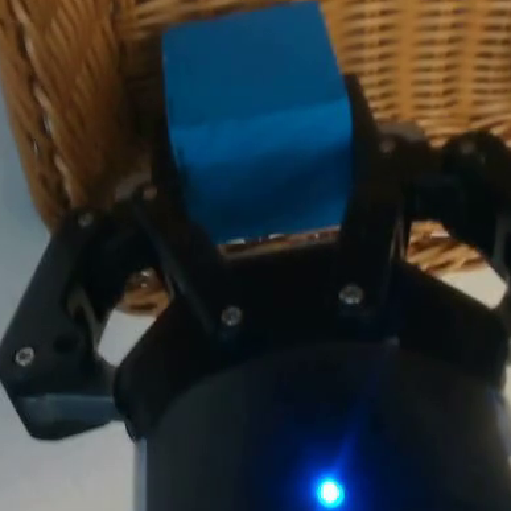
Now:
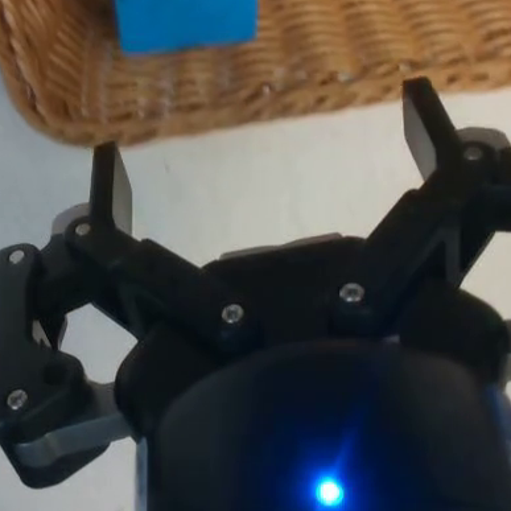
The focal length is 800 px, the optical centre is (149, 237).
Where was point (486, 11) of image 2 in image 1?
out of view
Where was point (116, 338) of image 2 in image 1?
hidden
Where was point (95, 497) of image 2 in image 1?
out of view
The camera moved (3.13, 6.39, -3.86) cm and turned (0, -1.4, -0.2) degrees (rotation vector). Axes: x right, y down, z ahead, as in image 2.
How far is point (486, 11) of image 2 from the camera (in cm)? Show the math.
In image 1: out of view, so can't triangulate
Depth by eye ≈ 32.9 cm
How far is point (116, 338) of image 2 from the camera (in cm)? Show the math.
In image 1: hidden, so can't triangulate
Depth by eye ≈ 48.5 cm
